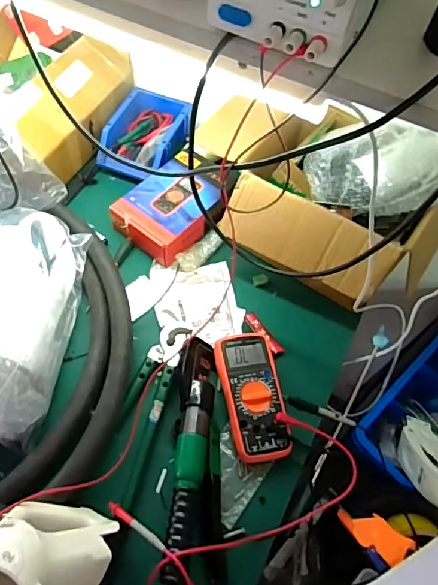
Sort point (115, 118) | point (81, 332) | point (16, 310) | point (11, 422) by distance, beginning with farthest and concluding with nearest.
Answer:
point (115, 118)
point (81, 332)
point (16, 310)
point (11, 422)

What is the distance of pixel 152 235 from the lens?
0.757 m

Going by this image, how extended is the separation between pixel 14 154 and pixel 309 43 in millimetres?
492

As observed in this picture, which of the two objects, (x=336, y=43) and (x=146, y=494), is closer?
(x=336, y=43)

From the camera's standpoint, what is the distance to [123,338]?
67.5cm

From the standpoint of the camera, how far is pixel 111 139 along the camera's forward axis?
86.6 cm

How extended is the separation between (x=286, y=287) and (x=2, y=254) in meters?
0.452

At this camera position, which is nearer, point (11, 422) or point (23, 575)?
point (23, 575)

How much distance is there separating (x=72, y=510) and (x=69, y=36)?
80.1cm

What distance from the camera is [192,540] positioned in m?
0.559

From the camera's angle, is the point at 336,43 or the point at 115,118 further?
the point at 115,118

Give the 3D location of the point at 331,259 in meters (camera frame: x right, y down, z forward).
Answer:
(0.161, -0.049, 0.689)

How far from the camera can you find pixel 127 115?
90.8 centimetres

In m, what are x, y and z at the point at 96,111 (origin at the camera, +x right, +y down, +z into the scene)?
(-0.226, -0.332, 0.834)

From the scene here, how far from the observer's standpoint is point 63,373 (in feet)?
2.265

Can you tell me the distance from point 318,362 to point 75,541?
0.412m

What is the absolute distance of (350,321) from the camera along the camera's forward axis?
76.4 cm

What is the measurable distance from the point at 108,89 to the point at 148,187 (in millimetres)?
210

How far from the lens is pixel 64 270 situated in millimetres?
730

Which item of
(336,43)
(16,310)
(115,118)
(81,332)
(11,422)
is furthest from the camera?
(115,118)

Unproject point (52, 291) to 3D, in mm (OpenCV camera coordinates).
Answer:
(-256, -2, 709)

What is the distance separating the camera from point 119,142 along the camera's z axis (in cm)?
88.2

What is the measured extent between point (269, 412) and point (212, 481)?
0.118 m
